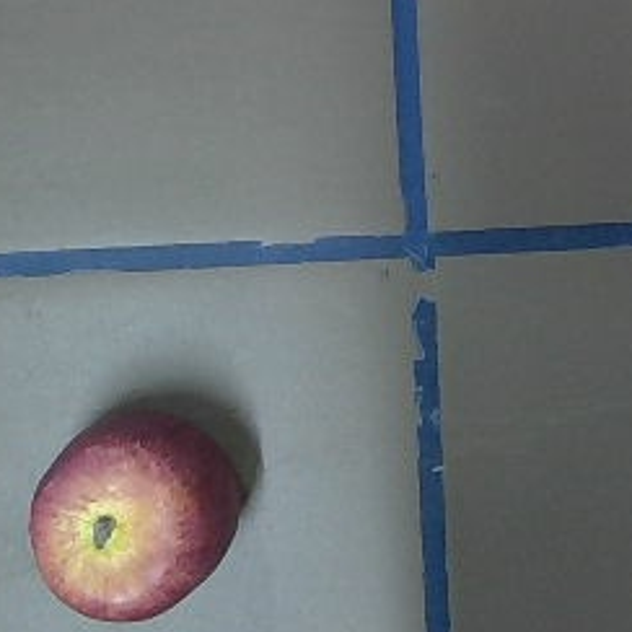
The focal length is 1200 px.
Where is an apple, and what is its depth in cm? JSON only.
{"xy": [133, 514], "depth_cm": 43.5}
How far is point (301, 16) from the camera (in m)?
0.476
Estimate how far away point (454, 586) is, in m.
0.490
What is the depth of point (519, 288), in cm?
48.0
